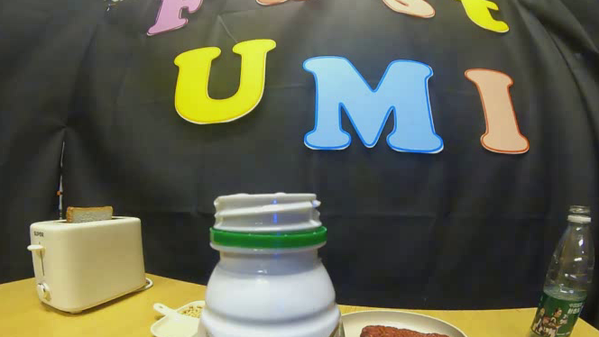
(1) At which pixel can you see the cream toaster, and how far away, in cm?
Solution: (87, 262), 37 cm
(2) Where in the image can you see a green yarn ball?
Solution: Not in view
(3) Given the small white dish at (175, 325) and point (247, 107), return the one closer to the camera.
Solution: small white dish at (175, 325)
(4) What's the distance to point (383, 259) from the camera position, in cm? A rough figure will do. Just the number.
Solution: 63
